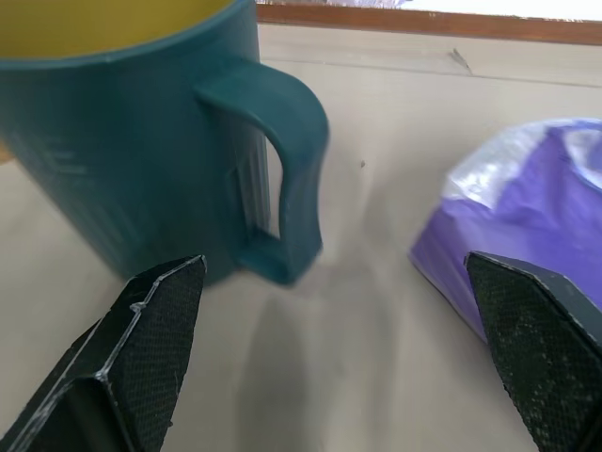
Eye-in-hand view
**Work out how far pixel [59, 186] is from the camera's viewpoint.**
About 9.7cm.

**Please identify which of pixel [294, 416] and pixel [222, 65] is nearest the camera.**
Pixel [222, 65].

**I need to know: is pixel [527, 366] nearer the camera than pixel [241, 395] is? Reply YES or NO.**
YES.

